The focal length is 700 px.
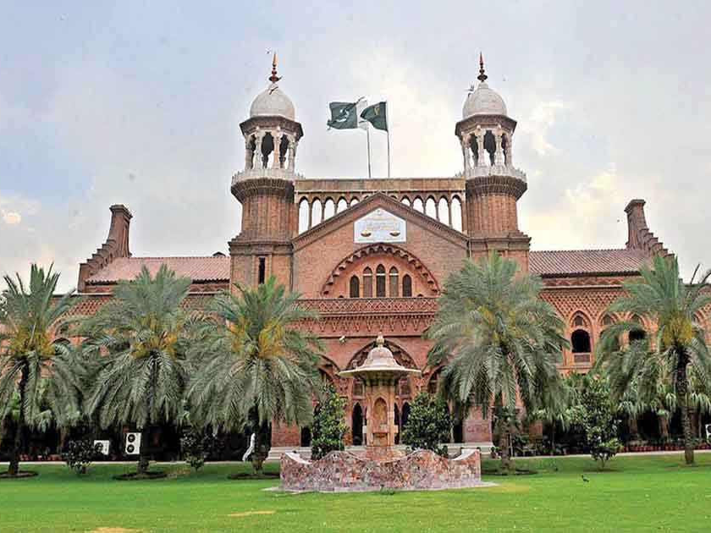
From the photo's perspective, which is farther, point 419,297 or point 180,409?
point 419,297

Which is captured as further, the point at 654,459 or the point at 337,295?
the point at 337,295

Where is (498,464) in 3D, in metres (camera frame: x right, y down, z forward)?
(6.01, 8.32, 29.02)

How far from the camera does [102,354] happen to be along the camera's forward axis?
108 ft

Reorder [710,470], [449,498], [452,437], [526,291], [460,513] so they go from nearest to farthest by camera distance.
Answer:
[460,513] < [449,498] < [710,470] < [526,291] < [452,437]

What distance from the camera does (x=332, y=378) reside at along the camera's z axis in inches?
1455

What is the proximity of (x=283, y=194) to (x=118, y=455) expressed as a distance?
16.5 meters

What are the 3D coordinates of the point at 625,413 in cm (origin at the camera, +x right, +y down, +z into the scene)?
(1313, 716, 3319)

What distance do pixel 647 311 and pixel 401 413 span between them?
1443cm

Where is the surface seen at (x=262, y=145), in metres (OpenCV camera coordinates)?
(-5.59, -7.32, 42.70)

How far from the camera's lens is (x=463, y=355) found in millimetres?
26398

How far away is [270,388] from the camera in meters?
27.0

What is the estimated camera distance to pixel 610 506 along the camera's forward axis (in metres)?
13.3

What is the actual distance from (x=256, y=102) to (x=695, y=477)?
32.2 metres

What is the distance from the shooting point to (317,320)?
36.0m

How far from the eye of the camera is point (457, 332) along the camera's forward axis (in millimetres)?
28180

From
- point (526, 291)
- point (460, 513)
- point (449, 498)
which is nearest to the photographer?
point (460, 513)

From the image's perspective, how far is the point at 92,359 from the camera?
3017cm

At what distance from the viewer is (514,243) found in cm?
3857

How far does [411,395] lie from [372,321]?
177 inches

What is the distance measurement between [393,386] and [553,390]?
7.41 m

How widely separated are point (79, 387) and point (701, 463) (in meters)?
25.2
